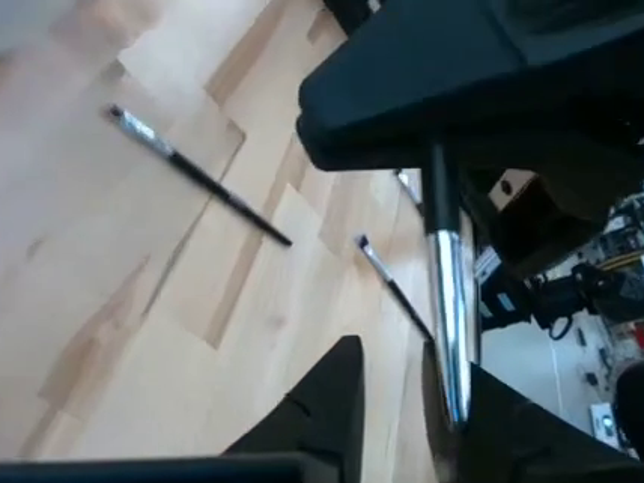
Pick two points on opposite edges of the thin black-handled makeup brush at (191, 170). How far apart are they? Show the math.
Real span ≈ 13.6 cm
Endpoints: (110, 109), (290, 244)
Apparent span = √((290 - 110)² + (244 - 109)²) = 225 px
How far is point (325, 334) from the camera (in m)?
0.34
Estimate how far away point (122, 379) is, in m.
0.21
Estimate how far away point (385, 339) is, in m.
0.41
